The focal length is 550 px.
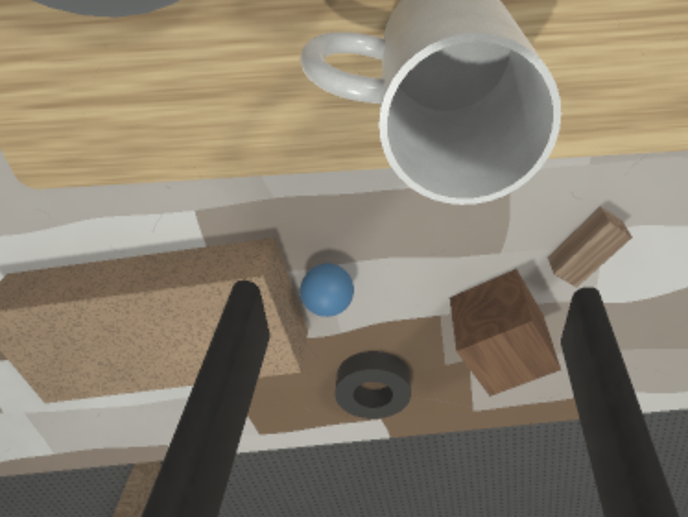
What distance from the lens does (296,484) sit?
2259 mm

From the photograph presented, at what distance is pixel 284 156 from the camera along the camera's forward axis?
0.341 metres

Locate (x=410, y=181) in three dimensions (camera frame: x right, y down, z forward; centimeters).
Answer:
(2.9, -3.2, 23.0)

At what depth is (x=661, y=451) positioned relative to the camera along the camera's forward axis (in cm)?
201.6

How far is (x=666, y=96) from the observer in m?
0.297

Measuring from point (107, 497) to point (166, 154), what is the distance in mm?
2407

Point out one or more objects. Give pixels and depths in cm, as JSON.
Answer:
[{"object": "mug", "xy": [452, 96], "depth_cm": 30.5}, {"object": "ball", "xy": [327, 290], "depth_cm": 36.4}, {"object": "box", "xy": [137, 318], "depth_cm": 37.5}]

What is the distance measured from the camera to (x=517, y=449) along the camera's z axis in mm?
2051

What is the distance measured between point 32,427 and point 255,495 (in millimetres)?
1971

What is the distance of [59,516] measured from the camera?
247.1 cm

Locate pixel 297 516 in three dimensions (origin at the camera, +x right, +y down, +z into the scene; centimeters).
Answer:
(-18.1, 108.7, 240.5)

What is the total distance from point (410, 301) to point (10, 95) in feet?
0.903

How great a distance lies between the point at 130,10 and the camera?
0.910 ft

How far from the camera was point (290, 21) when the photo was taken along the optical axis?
0.293 m
